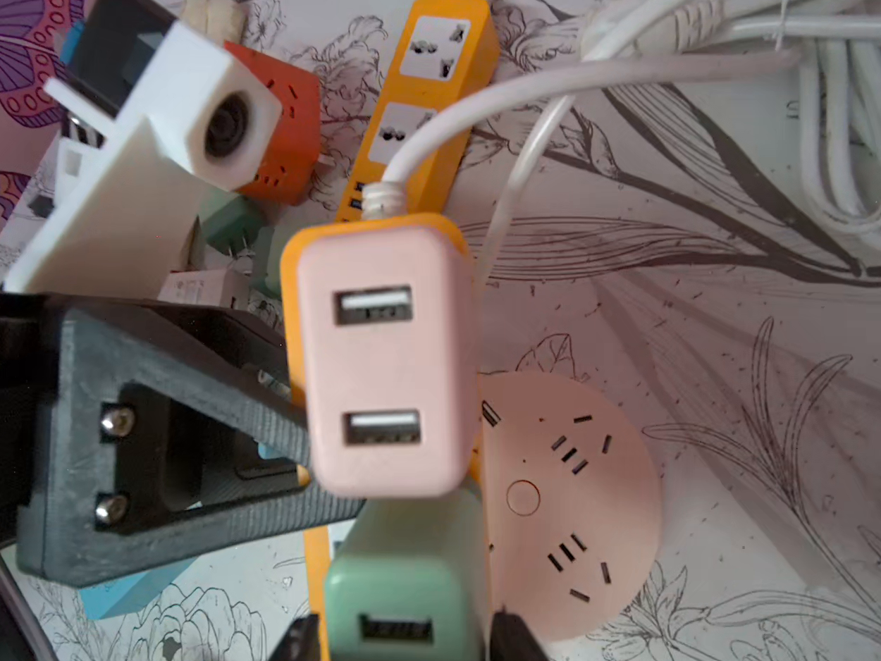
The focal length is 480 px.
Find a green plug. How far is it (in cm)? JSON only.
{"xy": [408, 592], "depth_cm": 7.8}
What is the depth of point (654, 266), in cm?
23.7
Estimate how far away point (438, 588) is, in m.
0.077
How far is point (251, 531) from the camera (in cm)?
11.4
